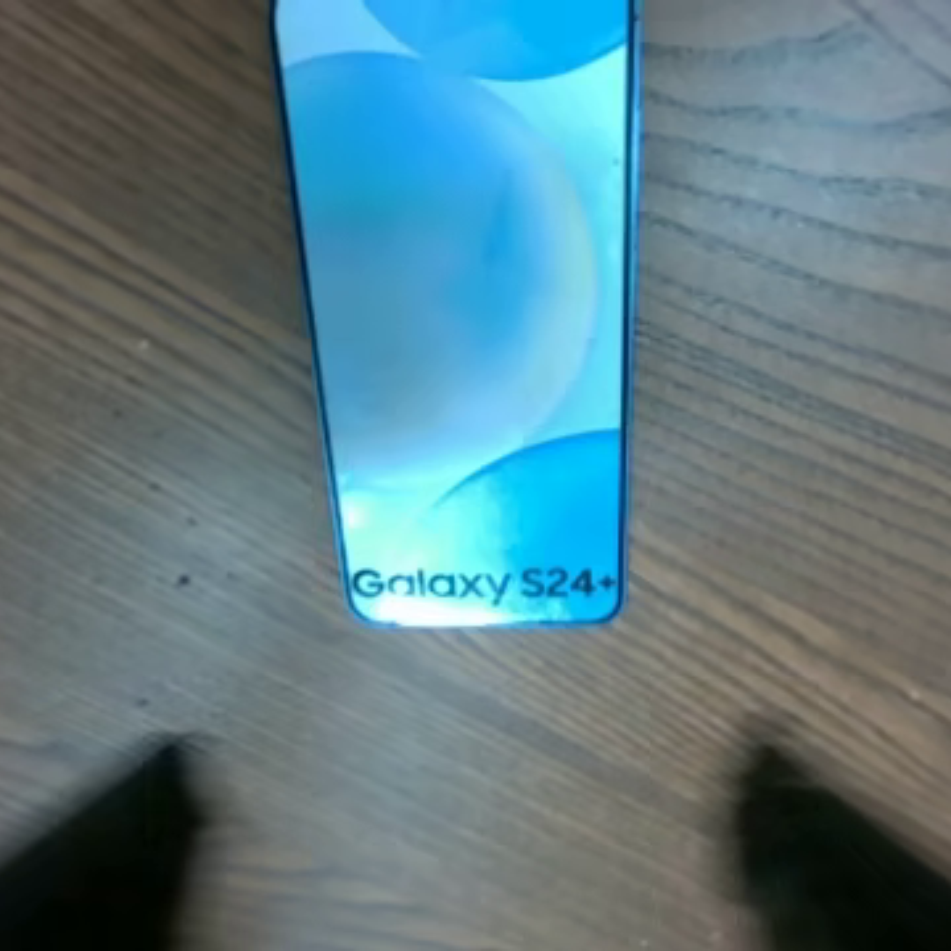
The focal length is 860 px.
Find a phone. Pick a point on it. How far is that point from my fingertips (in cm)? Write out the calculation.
Where the fingertips would meet: pixel (475, 781), depth ≈ 9.5 cm
Phone: pixel (460, 101), depth ≈ 17.6 cm
Forward = object depth − fingertip depth = 17.6 − 9.5 = 8.1 cm
Right of the fingertips ≈ -0.4 cm
Down from the fingertips ≈ -11.1 cm
Total distance = √(forward² + right² + down²) = √(8.1² + (-0.4)² + (-11.1)²) = 13.7 cm
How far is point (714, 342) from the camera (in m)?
0.204
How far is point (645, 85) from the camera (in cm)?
18.2
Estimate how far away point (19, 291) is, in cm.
20.8
